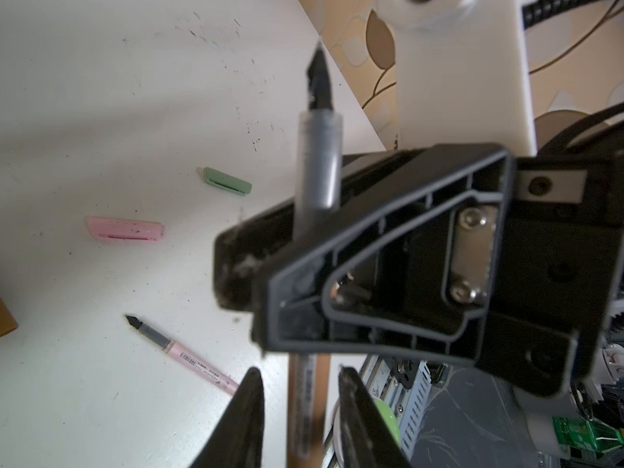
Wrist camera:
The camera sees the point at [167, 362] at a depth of 22.8 cm.
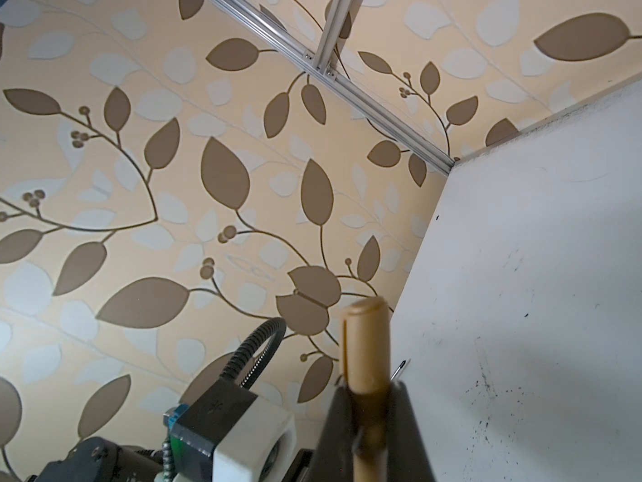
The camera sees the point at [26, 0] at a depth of 66.5 cm.
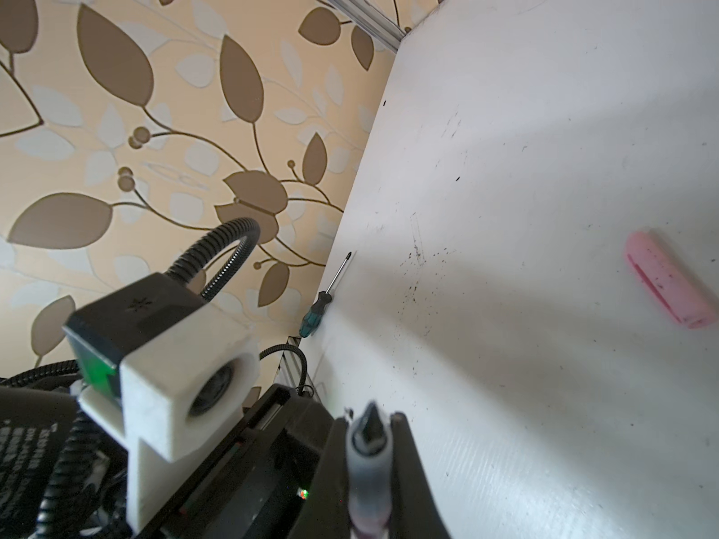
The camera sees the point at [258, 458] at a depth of 13.5 cm.
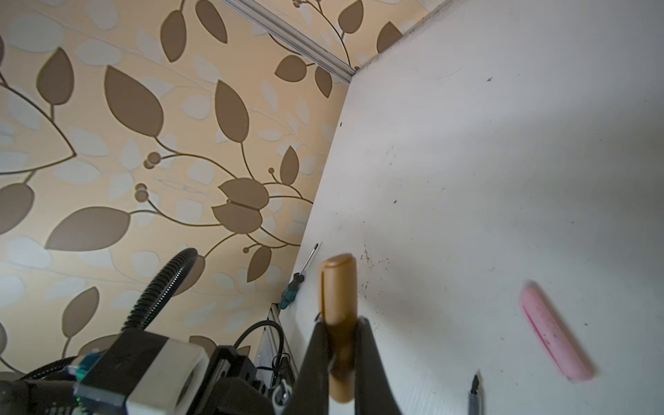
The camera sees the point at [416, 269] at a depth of 29.7 cm.
